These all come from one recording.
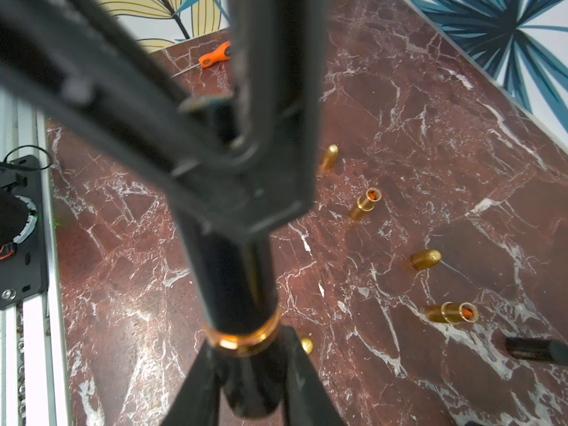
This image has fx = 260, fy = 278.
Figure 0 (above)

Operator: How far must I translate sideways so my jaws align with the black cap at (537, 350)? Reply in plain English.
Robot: For the black cap at (537, 350): 28.1 centimeters to the right.
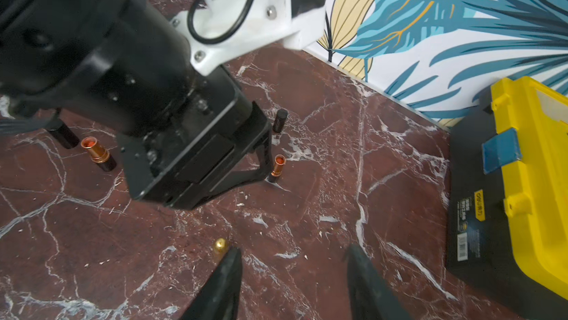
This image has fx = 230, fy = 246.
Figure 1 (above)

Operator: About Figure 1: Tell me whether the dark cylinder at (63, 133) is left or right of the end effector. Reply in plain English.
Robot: From what I can see, left.
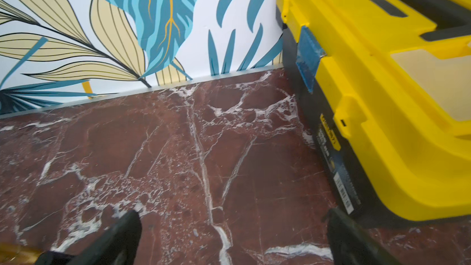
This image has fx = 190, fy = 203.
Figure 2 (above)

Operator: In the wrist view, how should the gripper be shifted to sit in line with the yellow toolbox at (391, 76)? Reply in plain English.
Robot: 12.1 centimeters to the right and 4.5 centimeters up, roughly.
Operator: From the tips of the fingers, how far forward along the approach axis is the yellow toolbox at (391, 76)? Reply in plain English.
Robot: 8.0 centimeters in the pointing direction.
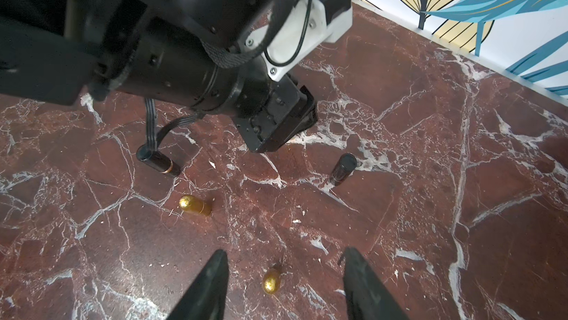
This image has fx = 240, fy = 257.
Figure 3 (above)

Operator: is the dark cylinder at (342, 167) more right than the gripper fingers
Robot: Yes
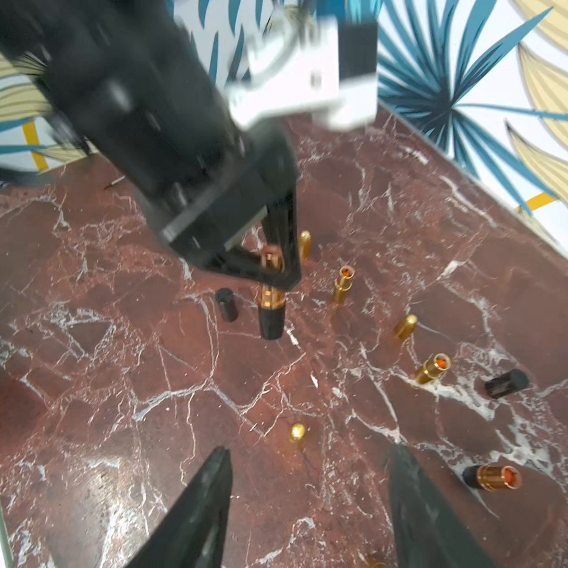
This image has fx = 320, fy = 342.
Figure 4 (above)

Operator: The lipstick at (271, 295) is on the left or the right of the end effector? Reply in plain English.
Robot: That's left.
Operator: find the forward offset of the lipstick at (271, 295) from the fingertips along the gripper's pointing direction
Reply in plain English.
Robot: 13.0 centimeters forward.
